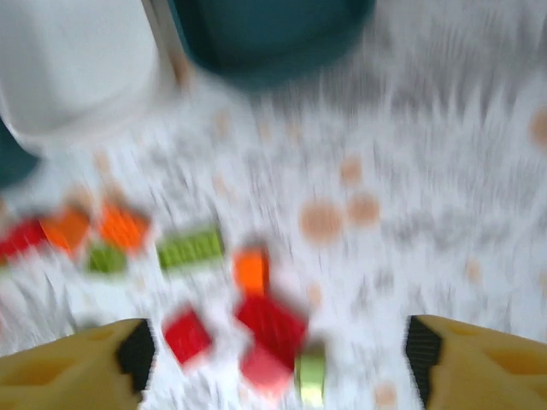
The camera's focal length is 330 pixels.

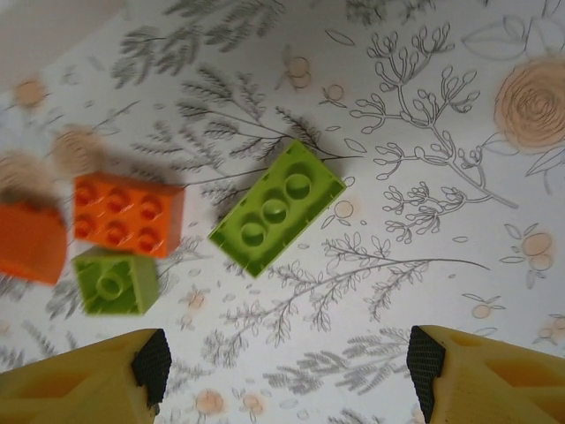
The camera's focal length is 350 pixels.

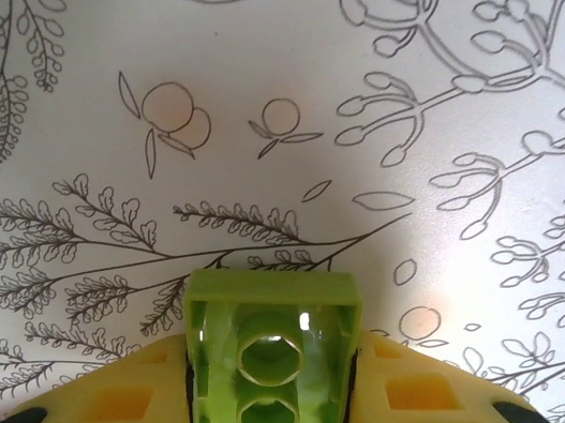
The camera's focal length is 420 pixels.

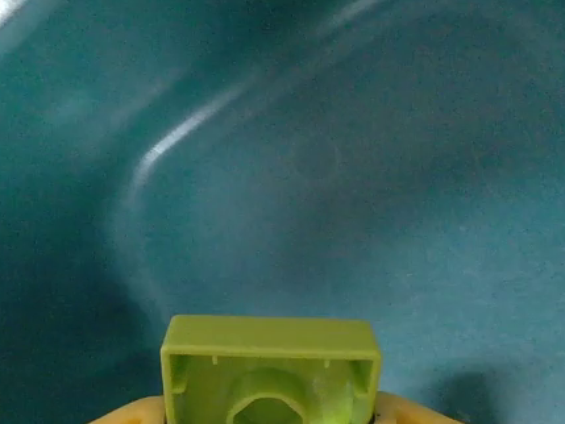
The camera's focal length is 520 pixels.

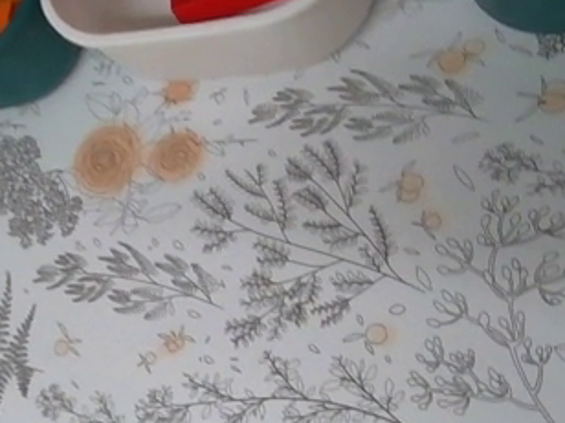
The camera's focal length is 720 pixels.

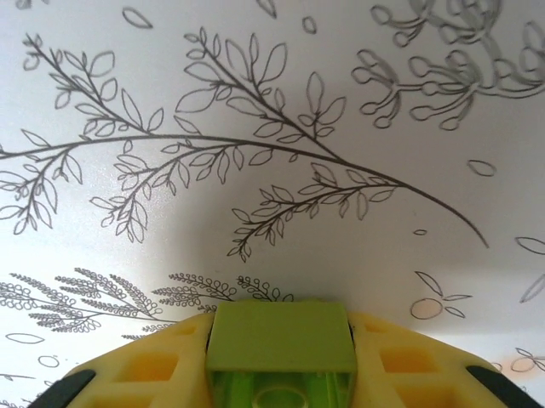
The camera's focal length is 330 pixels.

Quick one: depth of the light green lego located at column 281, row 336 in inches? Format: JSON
{"value_in": 3.0}
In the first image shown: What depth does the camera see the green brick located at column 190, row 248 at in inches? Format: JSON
{"value_in": 13.1}
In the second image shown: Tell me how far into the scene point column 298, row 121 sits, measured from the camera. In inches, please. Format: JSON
{"value_in": 6.3}
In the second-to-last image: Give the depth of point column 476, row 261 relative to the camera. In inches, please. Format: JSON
{"value_in": 12.3}
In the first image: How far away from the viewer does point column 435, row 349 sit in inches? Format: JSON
{"value_in": 3.0}
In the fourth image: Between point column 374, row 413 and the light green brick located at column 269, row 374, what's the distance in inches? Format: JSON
{"value_in": 0.7}
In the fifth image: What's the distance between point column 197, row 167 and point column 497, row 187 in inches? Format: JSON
{"value_in": 5.6}
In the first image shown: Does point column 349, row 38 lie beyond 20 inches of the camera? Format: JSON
{"value": false}
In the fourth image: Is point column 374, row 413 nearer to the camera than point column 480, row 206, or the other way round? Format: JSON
{"value": "point column 374, row 413"}
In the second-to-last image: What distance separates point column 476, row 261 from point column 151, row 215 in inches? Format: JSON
{"value_in": 6.2}
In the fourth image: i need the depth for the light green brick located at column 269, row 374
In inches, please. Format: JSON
{"value_in": 3.2}
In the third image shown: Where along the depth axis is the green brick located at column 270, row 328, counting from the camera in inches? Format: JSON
{"value_in": 3.2}
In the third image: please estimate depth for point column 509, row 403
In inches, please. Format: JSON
{"value_in": 2.6}
